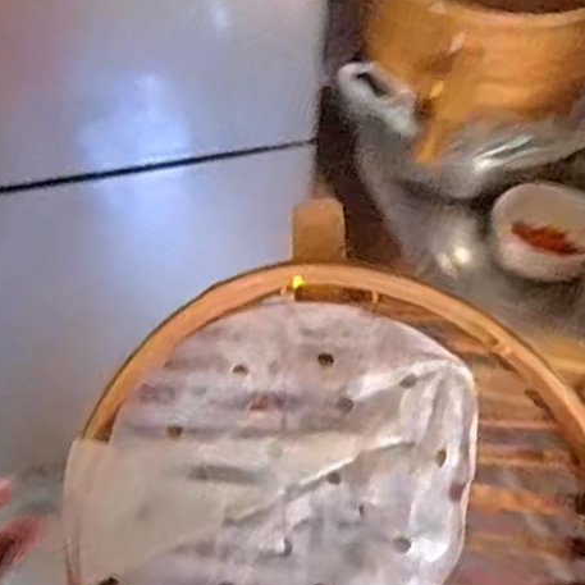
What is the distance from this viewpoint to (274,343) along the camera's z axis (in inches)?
15.42

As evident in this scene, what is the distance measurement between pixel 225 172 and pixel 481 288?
38.1 cm

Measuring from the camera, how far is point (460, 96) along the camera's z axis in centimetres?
71.9

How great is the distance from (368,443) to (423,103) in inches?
19.50

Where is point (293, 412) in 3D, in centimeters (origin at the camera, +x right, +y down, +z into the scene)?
(-0.1, 6.0, 38.9)

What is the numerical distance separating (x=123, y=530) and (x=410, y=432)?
0.147 meters

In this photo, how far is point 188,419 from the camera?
383 millimetres

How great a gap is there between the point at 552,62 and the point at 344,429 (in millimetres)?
493

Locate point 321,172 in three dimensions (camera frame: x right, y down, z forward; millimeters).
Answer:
(40, -177, 1067)

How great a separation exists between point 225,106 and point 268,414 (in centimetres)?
64.5

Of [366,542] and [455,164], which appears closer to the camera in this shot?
[366,542]

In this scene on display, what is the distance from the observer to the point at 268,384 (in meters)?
0.390

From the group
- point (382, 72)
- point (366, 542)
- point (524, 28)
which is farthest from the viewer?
point (382, 72)

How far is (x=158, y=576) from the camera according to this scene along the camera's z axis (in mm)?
364

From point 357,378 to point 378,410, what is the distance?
1.8cm

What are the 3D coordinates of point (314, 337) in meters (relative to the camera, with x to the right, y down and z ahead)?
(0.010, 0.022, 0.392)

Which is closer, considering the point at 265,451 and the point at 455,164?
the point at 265,451

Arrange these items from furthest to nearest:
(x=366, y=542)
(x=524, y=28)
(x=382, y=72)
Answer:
(x=382, y=72)
(x=524, y=28)
(x=366, y=542)

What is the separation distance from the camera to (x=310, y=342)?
391 millimetres

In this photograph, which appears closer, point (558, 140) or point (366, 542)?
point (366, 542)

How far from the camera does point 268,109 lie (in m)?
0.961

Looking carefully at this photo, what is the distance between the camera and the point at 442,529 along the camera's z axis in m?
0.370

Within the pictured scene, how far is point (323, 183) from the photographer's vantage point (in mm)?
1069
